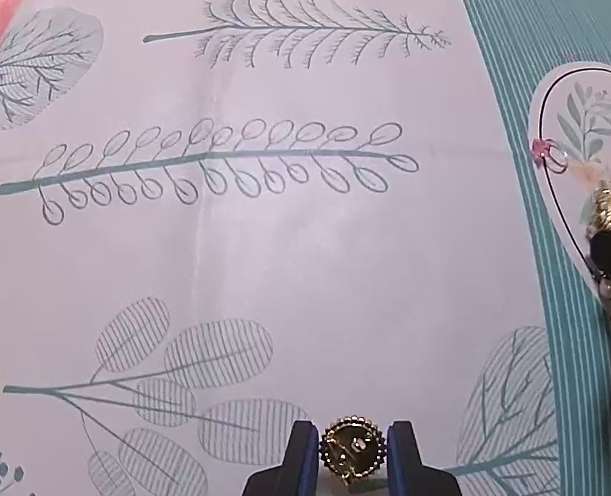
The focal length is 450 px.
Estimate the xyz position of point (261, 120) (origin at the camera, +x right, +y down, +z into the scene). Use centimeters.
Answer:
(-2.0, -5.7, 19.3)

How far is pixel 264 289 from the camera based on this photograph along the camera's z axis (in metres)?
0.164

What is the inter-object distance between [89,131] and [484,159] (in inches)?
7.27

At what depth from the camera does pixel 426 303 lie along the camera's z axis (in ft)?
0.540

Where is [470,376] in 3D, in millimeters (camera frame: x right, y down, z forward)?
(62, 48, 154)

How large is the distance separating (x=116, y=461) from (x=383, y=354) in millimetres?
107

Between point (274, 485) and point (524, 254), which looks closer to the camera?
point (274, 485)

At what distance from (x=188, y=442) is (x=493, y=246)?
14.3 centimetres

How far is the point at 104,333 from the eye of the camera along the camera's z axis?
0.154 m

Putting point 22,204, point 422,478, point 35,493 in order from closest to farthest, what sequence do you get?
point 422,478, point 35,493, point 22,204

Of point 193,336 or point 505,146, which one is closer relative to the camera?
point 193,336

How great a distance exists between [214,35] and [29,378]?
0.184 metres

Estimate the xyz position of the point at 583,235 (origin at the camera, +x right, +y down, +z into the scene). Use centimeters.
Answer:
(13.1, -1.0, 18.2)

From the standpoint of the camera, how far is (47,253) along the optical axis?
165mm

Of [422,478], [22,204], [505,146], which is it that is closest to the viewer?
[422,478]

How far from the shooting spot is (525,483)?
138mm

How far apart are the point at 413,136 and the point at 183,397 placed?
5.74 inches

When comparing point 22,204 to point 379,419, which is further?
point 22,204

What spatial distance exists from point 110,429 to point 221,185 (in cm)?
10.4

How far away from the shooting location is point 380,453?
119mm

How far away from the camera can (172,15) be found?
0.222 m

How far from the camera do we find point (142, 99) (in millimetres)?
196

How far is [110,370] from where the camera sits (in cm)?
15.0
